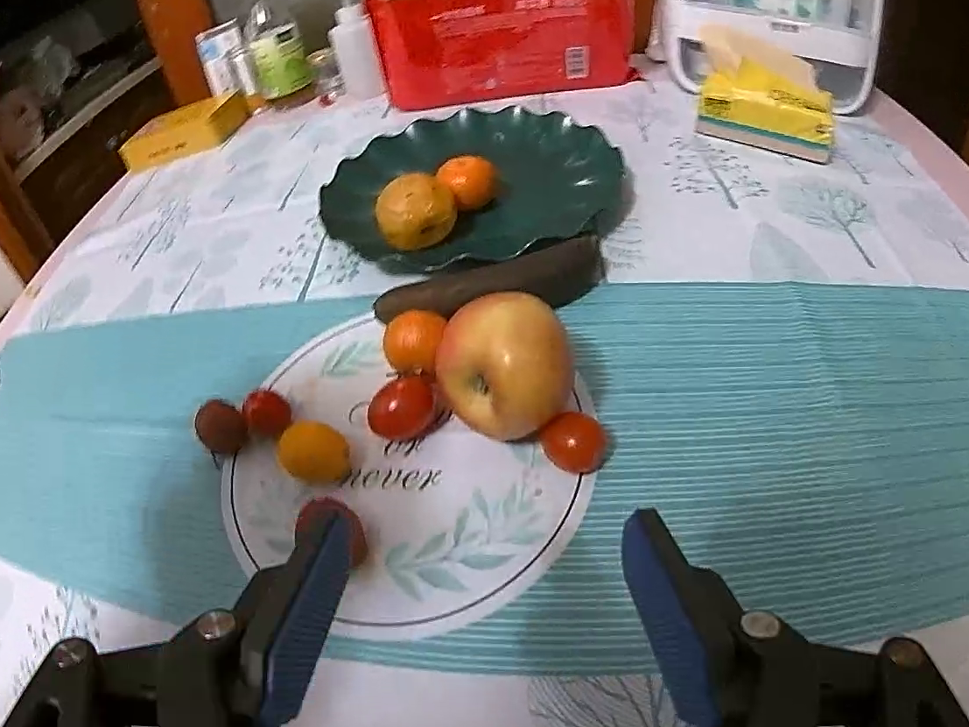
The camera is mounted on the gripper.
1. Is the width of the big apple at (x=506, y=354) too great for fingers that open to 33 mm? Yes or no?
Yes
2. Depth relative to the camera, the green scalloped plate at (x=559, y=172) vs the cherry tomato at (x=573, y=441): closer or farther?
farther
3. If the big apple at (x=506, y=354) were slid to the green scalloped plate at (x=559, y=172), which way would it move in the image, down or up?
up
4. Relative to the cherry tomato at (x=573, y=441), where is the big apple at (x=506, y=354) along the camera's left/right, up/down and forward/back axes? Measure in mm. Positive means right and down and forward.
(-31, -38, -16)
